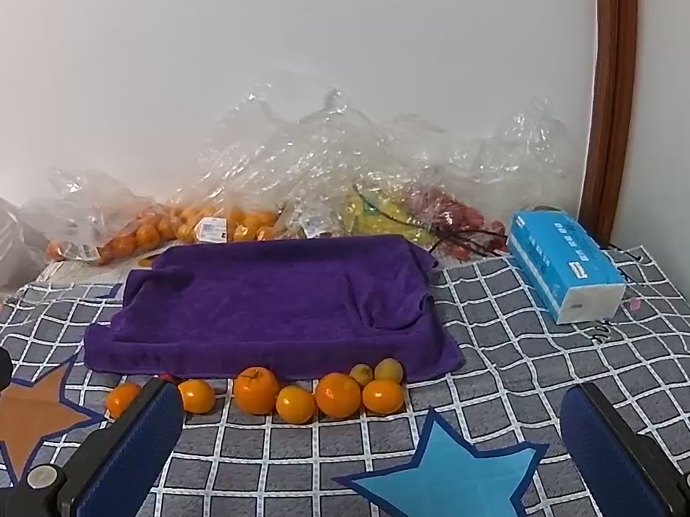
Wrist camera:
Question: Which should you avoid if you want the smaller object, the blue tissue pack or the big orange @ (337, 395)?
Answer: the blue tissue pack

Question: In a horizontally flipped copy of this photo, which side would the big orange @ (337, 395) be on compared with the blue tissue pack, right or left?
Answer: right

Question: If I drag the blue tissue pack straight away from the big orange @ (337, 395), which way does it move in the image, right or left?
Answer: right

Question: If a gripper can open just wide enough to grasp the big orange @ (337, 395), can it open wide enough to grasp the blue tissue pack?
Answer: no

